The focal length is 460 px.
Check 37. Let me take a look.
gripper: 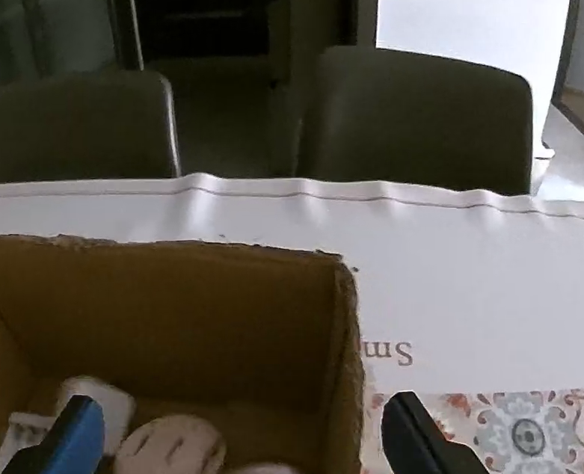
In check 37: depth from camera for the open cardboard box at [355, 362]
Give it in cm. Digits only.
17.4
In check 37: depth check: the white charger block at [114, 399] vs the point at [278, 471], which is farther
white charger block at [114, 399]
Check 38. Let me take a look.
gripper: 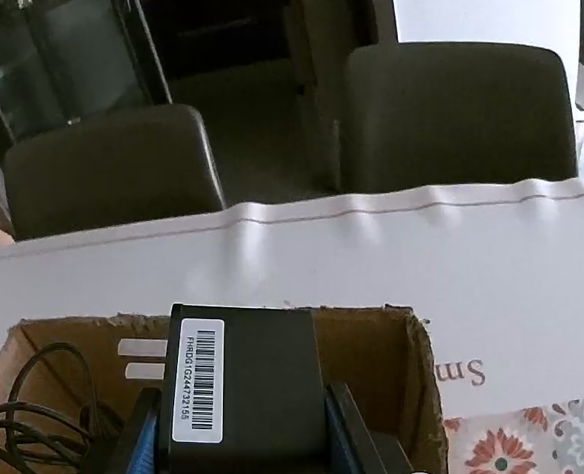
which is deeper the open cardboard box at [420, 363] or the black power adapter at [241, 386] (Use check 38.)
open cardboard box
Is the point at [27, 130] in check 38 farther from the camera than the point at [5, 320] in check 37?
Yes.
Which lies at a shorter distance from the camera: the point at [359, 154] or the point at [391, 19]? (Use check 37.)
point at [359, 154]
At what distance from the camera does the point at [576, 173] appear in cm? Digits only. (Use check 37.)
219.0
